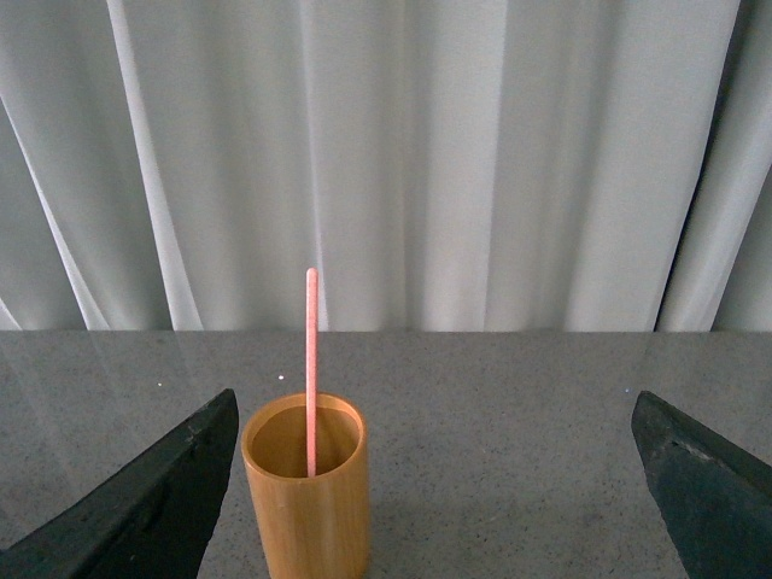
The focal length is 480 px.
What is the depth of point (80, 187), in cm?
55.3
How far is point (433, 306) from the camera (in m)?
0.638
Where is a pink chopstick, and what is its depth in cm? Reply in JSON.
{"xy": [309, 362], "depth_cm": 33.4}
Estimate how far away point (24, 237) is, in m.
0.607
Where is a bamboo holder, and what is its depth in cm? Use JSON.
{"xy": [305, 490], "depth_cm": 28.0}
